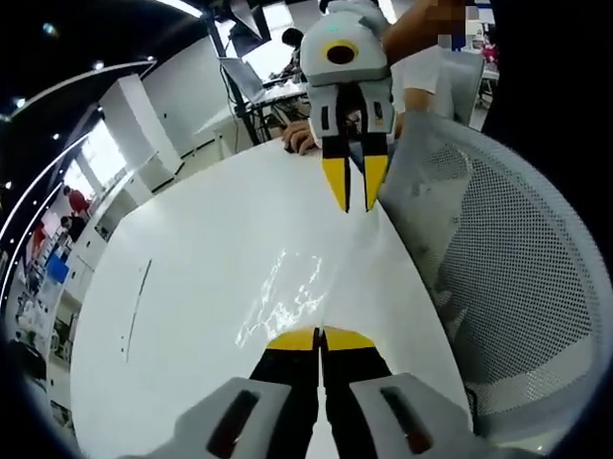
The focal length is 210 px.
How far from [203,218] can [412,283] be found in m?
0.499

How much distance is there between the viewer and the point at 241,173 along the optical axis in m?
0.615

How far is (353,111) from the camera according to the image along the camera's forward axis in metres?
0.197

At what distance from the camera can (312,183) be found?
45.4 centimetres

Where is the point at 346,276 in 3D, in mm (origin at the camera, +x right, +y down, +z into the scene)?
(54, 65, 280)

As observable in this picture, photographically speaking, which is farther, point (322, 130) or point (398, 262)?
point (398, 262)

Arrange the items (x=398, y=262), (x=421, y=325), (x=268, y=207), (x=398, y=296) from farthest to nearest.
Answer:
(x=268, y=207) → (x=398, y=262) → (x=398, y=296) → (x=421, y=325)

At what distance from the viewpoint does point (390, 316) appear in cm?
22.2

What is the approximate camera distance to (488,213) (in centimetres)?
17.1

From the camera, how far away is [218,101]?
3.611 metres

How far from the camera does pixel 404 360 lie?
181mm

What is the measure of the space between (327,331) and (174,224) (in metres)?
0.613

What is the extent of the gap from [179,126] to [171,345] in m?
5.052

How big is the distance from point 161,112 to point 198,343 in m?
5.247

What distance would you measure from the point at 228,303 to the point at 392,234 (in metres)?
0.280

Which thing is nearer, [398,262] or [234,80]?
[398,262]

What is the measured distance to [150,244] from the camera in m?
0.527

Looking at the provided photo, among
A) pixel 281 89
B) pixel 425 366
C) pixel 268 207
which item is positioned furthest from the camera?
pixel 281 89

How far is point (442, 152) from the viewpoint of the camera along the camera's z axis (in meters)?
0.222

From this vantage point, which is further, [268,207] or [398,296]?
[268,207]

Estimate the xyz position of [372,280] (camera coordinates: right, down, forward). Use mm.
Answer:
(88, 68, 263)

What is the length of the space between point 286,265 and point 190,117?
194.47 inches

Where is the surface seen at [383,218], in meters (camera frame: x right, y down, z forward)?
(0.126, -0.019, 0.326)
